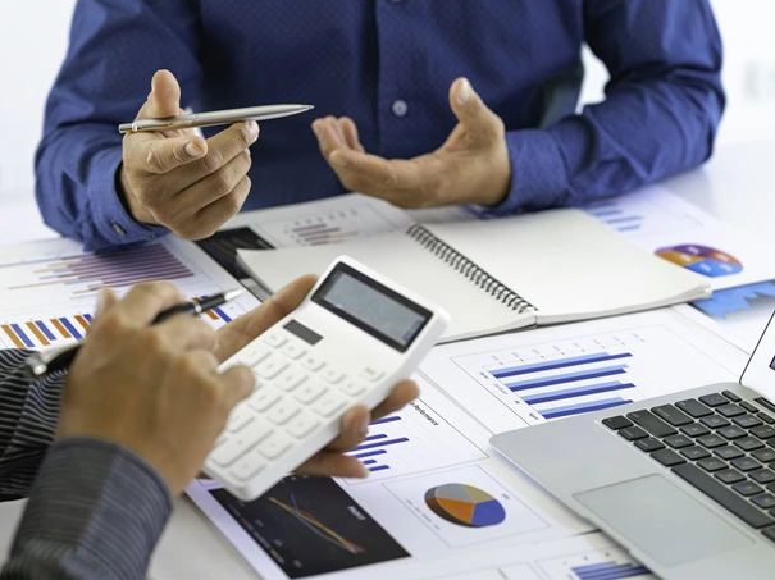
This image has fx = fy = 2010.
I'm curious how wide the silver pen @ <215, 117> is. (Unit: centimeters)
Approximately 0.9 centimeters
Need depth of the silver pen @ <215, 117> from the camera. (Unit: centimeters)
Approximately 133.4 centimeters
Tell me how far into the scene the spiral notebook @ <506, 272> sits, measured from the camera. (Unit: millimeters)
Approximately 1469 millimeters
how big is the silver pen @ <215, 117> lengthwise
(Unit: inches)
Approximately 5.2 inches
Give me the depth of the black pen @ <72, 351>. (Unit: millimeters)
Approximately 1111 millimeters
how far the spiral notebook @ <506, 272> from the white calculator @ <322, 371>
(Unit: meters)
Approximately 0.331 meters
